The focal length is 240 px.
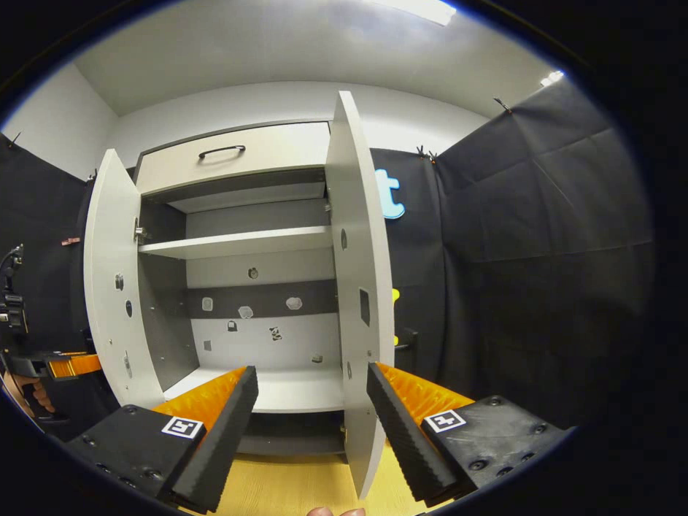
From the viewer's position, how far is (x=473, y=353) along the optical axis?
2.773 ft

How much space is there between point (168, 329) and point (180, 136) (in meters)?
1.207

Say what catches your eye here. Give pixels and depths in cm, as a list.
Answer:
- drawer (236,158): 43.9 cm

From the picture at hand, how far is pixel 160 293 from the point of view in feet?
1.646

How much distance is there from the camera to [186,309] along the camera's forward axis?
639 mm

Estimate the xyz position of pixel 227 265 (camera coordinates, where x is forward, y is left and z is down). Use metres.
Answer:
(0.711, 0.389, 0.027)

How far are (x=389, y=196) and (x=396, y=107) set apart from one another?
0.849 m

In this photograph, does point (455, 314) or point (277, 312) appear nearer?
point (277, 312)

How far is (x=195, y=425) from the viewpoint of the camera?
0.055 metres

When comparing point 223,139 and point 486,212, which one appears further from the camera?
point 486,212

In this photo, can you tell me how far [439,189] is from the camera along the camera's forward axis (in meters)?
1.117

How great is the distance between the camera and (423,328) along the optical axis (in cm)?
100.4

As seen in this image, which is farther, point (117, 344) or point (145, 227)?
point (145, 227)

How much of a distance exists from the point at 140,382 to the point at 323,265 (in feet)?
2.223

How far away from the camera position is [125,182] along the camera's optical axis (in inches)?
13.02

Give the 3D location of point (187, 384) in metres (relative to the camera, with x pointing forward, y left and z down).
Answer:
(0.498, 0.461, 0.448)

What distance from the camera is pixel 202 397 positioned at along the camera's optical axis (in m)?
0.085

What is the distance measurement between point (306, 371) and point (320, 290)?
317 millimetres
